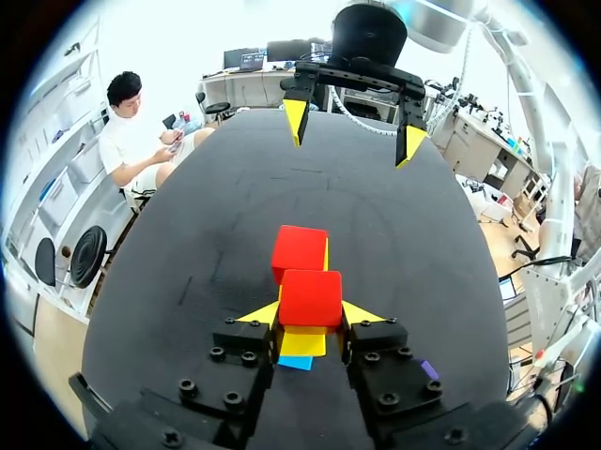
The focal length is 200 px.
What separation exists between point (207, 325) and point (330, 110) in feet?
8.01

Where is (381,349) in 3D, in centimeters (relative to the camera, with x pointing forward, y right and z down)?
(6.8, 3.0, 5.0)

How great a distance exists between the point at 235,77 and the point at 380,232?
2609mm

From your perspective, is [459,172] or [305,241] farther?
[459,172]

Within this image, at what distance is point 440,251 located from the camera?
26.5 centimetres

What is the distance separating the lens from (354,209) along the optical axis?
308mm

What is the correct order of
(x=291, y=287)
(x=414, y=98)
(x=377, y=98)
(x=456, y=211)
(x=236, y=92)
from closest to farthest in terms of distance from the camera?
(x=291, y=287) < (x=414, y=98) < (x=456, y=211) < (x=377, y=98) < (x=236, y=92)

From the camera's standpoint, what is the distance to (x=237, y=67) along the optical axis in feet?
6.62

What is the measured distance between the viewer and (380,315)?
20.5cm

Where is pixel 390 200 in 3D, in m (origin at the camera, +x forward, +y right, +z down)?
(0.329, 0.143, -0.052)

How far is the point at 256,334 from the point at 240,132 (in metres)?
0.53

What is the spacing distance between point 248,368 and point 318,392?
0.15 metres

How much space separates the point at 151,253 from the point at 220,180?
0.602 feet

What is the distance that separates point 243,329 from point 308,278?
0.04 meters

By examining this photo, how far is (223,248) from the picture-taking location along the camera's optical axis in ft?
0.82

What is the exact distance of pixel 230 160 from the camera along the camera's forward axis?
14.93 inches

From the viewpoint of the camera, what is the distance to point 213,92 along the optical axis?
2.15m

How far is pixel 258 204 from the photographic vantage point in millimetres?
303

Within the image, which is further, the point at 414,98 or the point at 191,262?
the point at 191,262

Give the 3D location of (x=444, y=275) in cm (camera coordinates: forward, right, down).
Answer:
(24.0, 20.1, 6.8)

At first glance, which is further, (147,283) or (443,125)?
(443,125)

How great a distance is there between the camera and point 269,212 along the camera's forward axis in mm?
294

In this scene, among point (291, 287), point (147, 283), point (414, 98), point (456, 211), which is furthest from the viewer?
point (456, 211)
